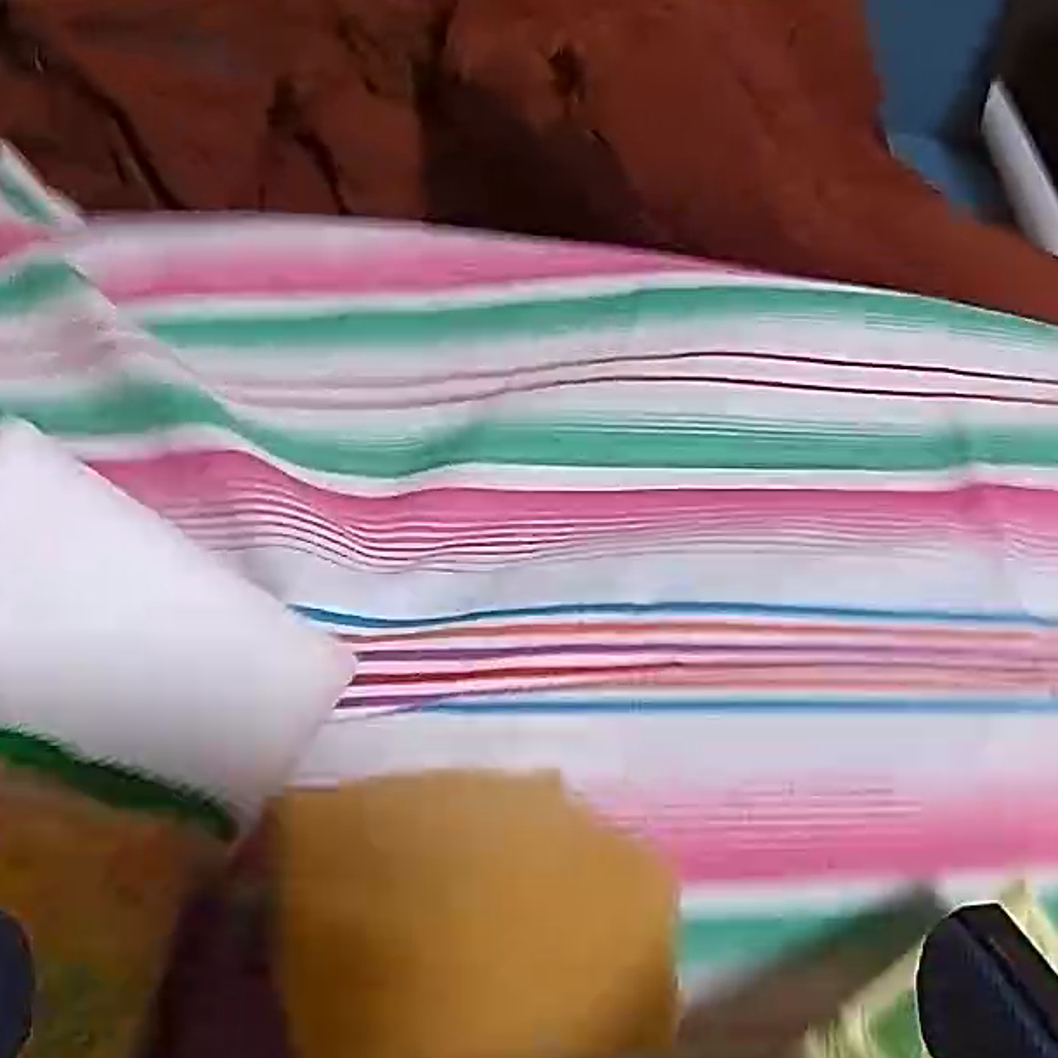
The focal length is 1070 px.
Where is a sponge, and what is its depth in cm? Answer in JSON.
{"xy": [479, 927], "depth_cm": 15.2}
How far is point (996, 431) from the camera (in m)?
0.274
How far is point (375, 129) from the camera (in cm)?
51.5
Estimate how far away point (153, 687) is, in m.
0.201
